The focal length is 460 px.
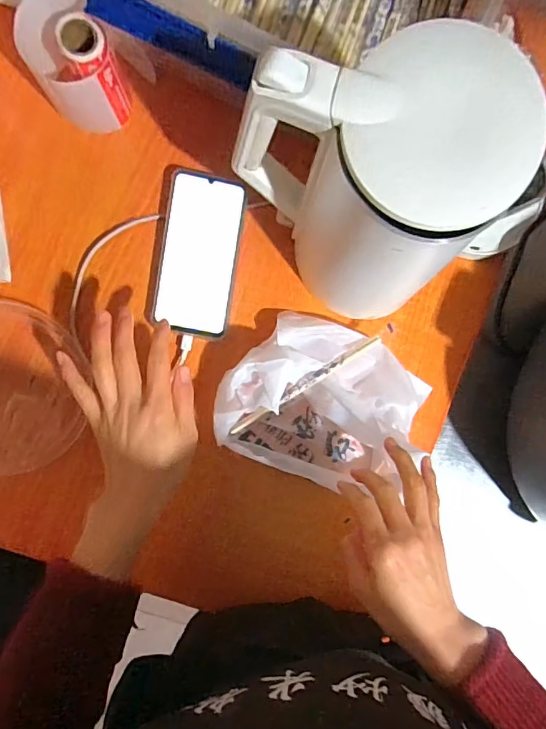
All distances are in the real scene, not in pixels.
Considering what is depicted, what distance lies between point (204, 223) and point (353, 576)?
0.389 m

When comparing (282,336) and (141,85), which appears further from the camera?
(141,85)

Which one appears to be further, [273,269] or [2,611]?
[2,611]

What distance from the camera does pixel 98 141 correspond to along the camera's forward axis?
1.845 feet

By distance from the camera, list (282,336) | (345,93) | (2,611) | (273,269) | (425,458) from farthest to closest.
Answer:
1. (2,611)
2. (273,269)
3. (282,336)
4. (425,458)
5. (345,93)

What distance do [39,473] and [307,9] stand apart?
53.8 centimetres

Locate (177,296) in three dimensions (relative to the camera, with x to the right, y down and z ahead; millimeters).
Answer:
(-98, -66, 525)

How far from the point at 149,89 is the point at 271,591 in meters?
0.567

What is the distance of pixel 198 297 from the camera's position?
52.5 cm

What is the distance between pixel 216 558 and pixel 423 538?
268mm

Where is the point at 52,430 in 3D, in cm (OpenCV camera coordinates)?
(-23.3, 7.6, 52.3)

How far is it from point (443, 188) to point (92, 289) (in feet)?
1.257

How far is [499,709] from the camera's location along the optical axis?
27.9 cm

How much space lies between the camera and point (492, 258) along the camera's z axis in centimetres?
54.0

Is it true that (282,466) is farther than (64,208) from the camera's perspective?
No

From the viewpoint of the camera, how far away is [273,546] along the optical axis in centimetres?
51.5

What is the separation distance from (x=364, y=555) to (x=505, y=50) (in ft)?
1.138

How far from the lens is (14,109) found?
1.830 ft

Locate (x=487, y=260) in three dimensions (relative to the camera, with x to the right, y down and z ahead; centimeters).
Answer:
(25.5, -11.8, 54.3)

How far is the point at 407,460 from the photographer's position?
15.06 inches

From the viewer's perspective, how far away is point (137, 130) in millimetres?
558

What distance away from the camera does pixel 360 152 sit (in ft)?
1.024

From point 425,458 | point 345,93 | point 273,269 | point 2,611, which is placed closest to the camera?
point 345,93
